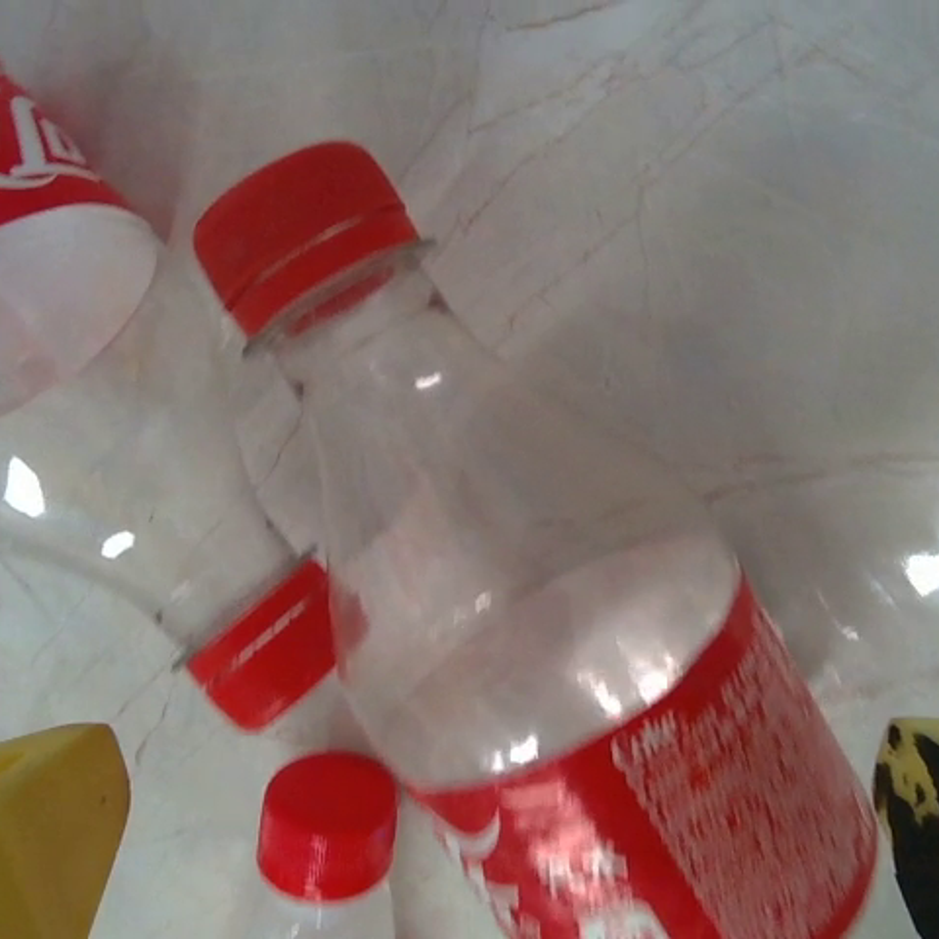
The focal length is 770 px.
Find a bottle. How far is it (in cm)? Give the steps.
Position in the image: (331, 806)
Edge pixels: (258, 843), (391, 848)
Span in pixels = √((391 - 258)² + (848 - 843)²) = 133 px
Real span ≈ 2.8 cm
Depth = focal length · real span / span in pixels = 770 · 2.8 / 133 = 16.2 cm
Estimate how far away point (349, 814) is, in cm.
16.4
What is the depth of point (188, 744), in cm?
20.2
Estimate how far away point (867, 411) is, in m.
0.126
